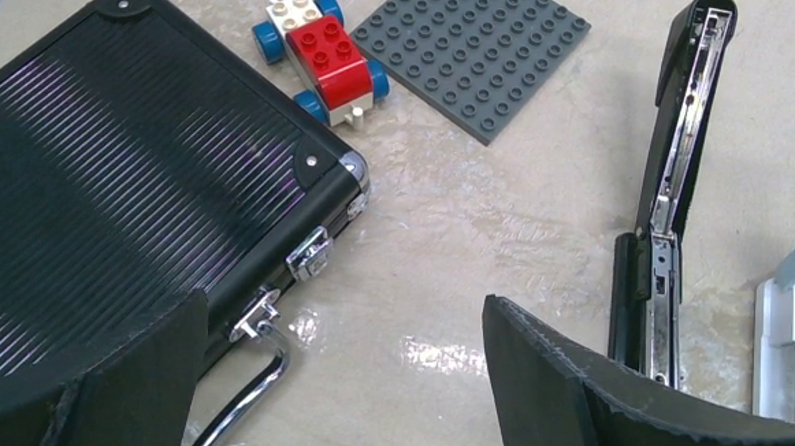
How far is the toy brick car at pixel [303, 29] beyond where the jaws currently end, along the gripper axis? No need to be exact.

233 mm.

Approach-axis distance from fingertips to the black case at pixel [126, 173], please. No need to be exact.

126 mm.

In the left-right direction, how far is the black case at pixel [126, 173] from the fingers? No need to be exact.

Left: 122 mm.

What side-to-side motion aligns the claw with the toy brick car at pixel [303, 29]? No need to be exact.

Left: 35 mm.

